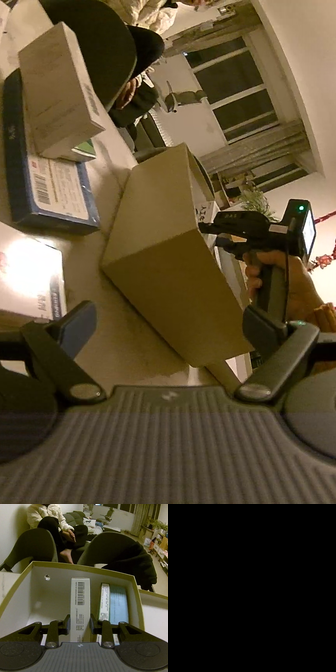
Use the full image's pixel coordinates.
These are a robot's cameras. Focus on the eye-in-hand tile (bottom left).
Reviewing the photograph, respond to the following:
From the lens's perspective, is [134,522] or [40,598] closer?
[40,598]

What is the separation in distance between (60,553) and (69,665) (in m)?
0.934

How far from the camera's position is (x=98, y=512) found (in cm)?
300.8

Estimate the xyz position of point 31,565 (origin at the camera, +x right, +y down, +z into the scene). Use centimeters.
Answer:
(-11.4, -5.0, 18.7)

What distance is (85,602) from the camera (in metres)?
0.121

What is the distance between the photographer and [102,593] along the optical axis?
0.594 ft

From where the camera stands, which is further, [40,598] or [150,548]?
[150,548]

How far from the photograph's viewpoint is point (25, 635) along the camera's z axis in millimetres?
59

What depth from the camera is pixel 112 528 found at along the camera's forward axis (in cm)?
232.2

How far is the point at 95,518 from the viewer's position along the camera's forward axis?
10.308 feet

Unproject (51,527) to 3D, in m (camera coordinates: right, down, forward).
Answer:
(-0.225, -0.442, 0.573)

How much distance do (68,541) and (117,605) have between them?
2.897 ft

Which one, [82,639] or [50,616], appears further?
[50,616]

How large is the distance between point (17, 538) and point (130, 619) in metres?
1.092

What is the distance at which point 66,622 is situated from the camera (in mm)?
97

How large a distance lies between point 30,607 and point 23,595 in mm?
49

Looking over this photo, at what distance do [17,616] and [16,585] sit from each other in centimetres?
6.7

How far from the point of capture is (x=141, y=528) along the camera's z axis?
3.109 m

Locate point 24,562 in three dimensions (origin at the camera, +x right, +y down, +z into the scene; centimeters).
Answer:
(-54.0, -24.3, 73.8)

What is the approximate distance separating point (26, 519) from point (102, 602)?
3.773 ft

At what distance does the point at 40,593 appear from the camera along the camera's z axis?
248 millimetres

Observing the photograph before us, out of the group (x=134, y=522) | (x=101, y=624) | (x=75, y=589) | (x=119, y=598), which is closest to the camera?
(x=101, y=624)

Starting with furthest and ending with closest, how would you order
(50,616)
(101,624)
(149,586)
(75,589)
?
(149,586), (50,616), (75,589), (101,624)
